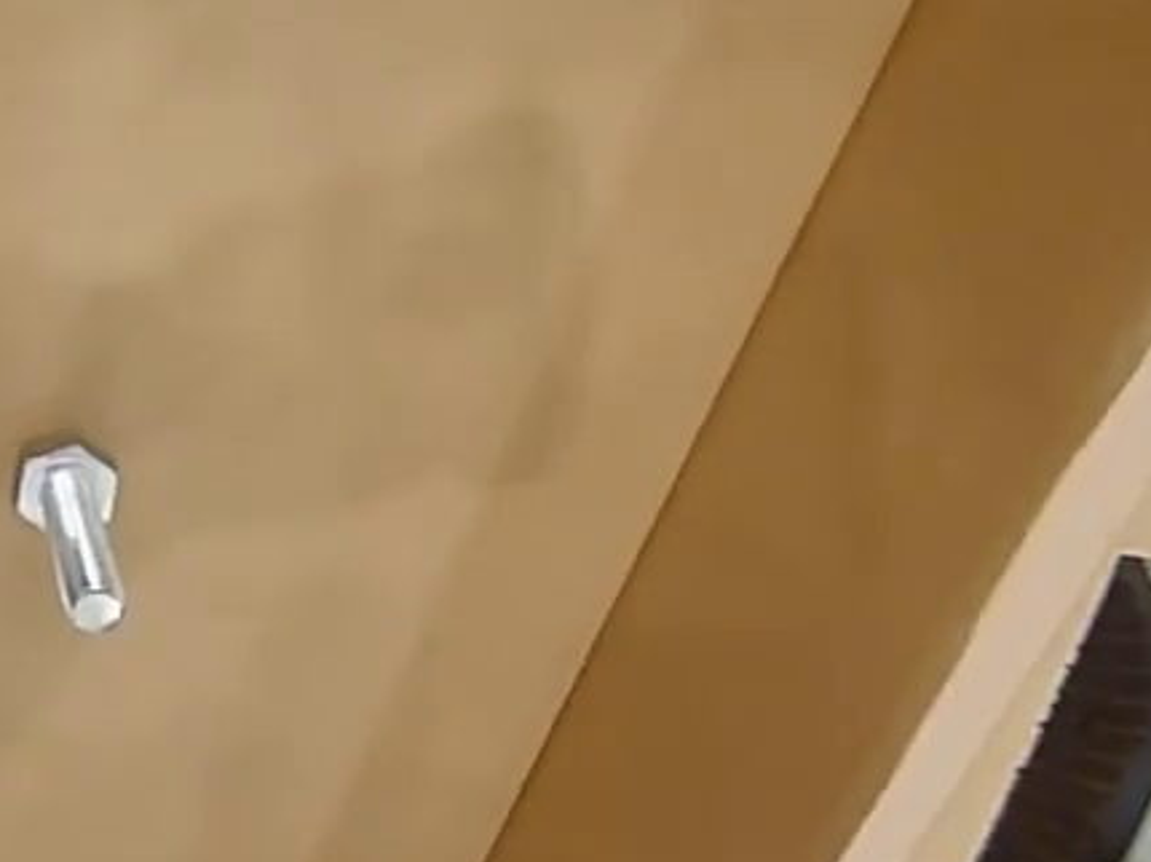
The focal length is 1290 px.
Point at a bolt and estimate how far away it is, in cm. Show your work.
Pixel: (70, 534)
Endpoints: (64, 443), (73, 627)
Size in pixels = √((73 − 64)² + (627 − 443)²) = 184 px
Actual size ≈ 2.7 cm
Depth = focal length × actual size ÷ size in pixels = 1290 × 2.7 ÷ 184 = 18.9 cm
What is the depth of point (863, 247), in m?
0.204
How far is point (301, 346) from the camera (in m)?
0.193
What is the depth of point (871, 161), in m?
0.204
